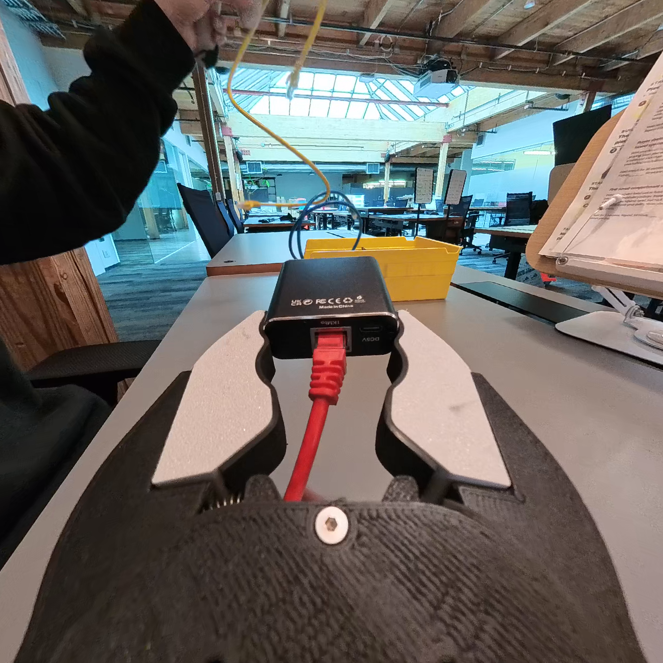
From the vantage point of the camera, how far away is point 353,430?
0.775 ft

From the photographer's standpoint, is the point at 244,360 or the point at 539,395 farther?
the point at 539,395

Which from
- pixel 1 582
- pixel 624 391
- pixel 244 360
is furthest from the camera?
pixel 624 391

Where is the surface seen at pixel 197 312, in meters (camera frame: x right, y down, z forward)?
(-0.245, -0.035, 0.507)

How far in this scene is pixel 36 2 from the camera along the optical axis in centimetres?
329.7

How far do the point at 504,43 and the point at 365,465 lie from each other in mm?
6888

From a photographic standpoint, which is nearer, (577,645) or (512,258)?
(577,645)

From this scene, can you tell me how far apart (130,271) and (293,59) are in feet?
13.651

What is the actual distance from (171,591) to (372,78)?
252.07 inches

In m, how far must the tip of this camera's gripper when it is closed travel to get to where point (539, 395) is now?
0.254

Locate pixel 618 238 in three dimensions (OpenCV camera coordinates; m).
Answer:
(0.335, -0.108, 0.324)

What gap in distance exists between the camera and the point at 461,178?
9.532ft

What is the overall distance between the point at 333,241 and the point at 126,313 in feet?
9.376

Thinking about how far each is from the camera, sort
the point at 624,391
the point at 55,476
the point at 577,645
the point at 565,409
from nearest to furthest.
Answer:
the point at 577,645 → the point at 55,476 → the point at 565,409 → the point at 624,391

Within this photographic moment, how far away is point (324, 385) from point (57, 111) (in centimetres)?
48.2

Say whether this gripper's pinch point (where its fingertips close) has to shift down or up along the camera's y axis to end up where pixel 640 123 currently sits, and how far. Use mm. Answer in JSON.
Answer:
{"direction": "up", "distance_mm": 249}

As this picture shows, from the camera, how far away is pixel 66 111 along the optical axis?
0.331 metres

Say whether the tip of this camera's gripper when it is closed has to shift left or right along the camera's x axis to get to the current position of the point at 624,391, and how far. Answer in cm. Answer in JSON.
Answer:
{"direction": "right", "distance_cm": 29.5}

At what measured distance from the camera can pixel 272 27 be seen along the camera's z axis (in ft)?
13.257

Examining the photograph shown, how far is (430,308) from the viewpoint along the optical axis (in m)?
0.512

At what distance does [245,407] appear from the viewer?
7.7 cm

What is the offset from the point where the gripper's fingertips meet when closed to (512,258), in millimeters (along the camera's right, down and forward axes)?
(1491, -591, 2146)

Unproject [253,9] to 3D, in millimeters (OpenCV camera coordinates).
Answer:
(-107, -446, 385)

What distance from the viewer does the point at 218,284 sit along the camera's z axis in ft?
2.250

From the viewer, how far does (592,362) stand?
13.13 inches

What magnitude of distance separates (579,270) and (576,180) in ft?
0.491
